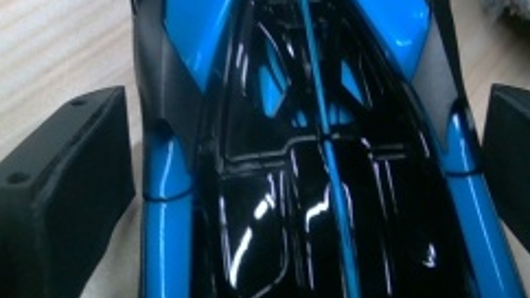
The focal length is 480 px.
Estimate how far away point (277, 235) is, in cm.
6.8
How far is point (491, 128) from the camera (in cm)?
8.7
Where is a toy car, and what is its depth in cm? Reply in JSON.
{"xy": [325, 242], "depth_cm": 6.7}
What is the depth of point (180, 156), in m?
0.07
